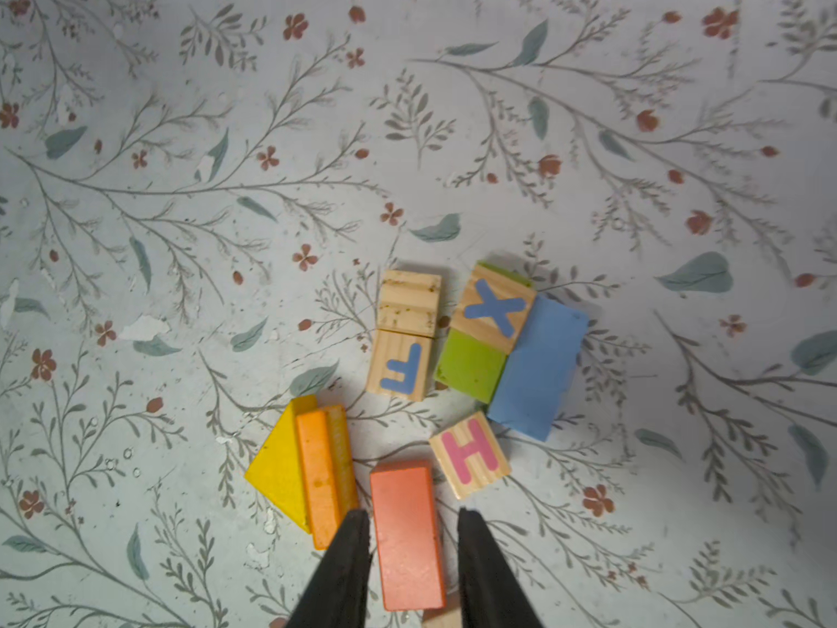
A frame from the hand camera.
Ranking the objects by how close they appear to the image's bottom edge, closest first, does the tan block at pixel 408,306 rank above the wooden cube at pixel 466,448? no
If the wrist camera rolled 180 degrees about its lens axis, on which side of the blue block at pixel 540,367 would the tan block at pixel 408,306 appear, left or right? right
